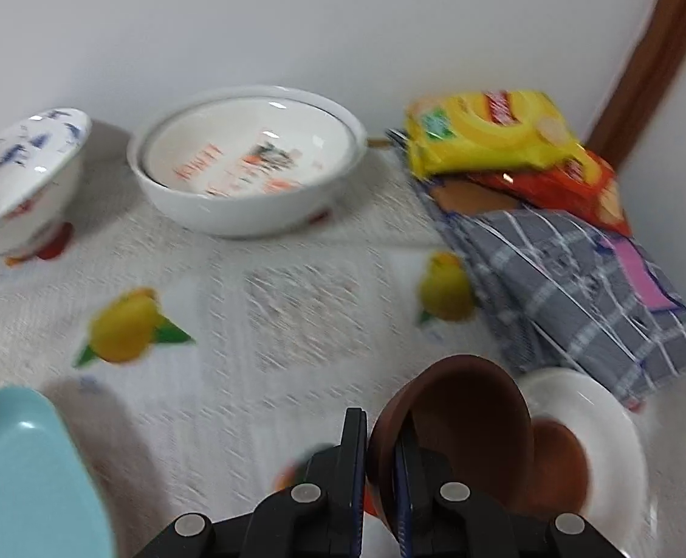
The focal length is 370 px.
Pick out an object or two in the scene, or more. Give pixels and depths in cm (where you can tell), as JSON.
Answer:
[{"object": "blue-patterned bowl", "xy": [12, 182]}, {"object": "light blue dish", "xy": [24, 511]}, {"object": "large white bowl", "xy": [249, 164], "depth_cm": 34.7}, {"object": "brown bowl", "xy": [462, 426], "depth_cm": 13.1}, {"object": "white plate", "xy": [620, 426], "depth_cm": 17.6}]

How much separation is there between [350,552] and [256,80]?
0.41m

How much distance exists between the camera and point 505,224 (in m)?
0.29

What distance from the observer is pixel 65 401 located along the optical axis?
18.9 centimetres

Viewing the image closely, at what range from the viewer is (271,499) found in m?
0.07

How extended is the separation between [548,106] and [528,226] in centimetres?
15.3

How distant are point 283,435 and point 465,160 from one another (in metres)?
0.29

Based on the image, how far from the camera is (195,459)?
0.611 feet

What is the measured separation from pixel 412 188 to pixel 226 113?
207 millimetres

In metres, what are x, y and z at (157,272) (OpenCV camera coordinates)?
(-0.144, -0.009, 0.265)

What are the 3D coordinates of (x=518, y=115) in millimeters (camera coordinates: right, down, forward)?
(174, -174, 329)

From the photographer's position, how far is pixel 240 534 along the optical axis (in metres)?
0.06

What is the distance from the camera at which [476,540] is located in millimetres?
54

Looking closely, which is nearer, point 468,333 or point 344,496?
point 344,496

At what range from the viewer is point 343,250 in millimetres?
301

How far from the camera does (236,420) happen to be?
0.674ft

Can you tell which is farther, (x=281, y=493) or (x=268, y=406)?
(x=268, y=406)

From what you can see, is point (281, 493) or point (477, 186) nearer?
point (281, 493)
